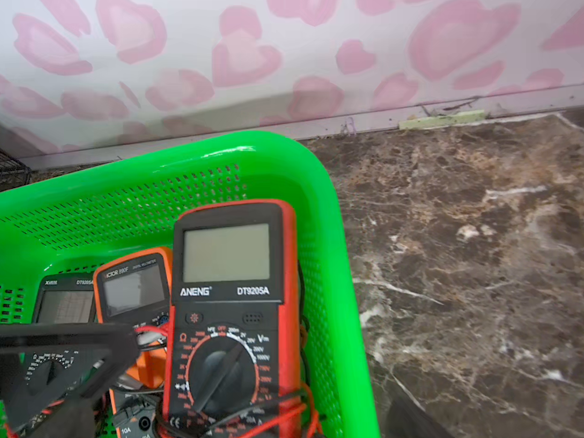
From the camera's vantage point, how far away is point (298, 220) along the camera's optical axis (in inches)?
9.56

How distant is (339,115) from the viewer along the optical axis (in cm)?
36.4

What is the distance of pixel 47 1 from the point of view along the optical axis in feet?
0.74

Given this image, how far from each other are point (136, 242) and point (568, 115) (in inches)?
16.29

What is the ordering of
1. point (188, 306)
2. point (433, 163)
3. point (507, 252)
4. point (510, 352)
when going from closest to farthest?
point (188, 306) → point (510, 352) → point (507, 252) → point (433, 163)

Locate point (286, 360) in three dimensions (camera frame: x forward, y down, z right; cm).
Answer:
(17.7, 7.7, -0.4)

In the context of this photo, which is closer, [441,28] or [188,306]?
[188,306]

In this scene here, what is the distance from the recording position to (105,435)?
25.6 cm

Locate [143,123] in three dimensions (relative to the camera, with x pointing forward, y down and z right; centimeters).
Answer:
(35.5, -10.7, -18.0)

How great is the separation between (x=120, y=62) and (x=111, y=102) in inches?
2.41

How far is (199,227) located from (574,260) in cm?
28.9

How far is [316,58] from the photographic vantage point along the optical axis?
29.5 cm

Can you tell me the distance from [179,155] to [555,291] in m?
0.31

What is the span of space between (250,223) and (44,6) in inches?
9.26

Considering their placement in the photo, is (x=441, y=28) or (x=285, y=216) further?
(x=441, y=28)

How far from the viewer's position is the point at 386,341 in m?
0.27

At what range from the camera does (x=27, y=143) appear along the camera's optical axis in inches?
14.80

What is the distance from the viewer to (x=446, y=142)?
32.1 cm

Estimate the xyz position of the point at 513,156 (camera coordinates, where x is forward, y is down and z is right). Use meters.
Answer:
(0.311, -0.048, 0.186)

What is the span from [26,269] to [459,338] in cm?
43.3

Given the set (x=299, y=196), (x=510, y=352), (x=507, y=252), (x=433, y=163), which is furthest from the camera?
(x=433, y=163)

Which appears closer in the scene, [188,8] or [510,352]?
[188,8]

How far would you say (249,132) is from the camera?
0.769ft
